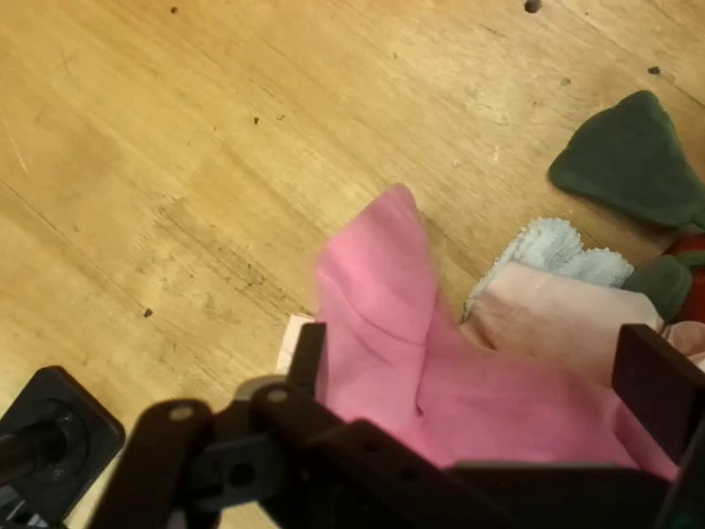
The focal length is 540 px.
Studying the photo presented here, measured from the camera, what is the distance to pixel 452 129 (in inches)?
12.58

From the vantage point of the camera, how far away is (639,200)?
0.268m

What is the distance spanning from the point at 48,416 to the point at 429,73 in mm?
327

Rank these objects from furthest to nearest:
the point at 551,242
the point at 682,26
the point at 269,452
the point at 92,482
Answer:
1. the point at 92,482
2. the point at 682,26
3. the point at 551,242
4. the point at 269,452

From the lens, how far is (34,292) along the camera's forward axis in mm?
375

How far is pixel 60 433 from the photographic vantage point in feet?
1.162

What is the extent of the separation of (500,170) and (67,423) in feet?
1.042

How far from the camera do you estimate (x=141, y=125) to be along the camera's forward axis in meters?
0.360

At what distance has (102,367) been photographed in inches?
14.37

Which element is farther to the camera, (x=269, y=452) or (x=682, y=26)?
(x=682, y=26)

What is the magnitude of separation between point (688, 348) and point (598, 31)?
0.189 m

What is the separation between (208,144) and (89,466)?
22.4 centimetres

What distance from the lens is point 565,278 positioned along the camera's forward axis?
235 millimetres

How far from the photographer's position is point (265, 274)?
34.2cm

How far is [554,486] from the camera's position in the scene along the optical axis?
89mm

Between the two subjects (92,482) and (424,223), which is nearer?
(424,223)

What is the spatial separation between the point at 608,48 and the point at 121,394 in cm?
36.9

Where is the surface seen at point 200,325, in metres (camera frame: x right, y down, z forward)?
(-0.098, 0.039, 0.351)

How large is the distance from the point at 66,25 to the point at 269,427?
0.374m

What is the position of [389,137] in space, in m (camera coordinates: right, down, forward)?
(0.023, -0.077, 0.327)

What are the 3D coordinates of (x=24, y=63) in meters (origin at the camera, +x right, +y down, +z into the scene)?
(-0.225, -0.138, 0.379)

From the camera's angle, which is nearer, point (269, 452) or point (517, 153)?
point (269, 452)

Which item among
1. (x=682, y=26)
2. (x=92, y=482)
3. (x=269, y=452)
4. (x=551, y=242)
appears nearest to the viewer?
(x=269, y=452)
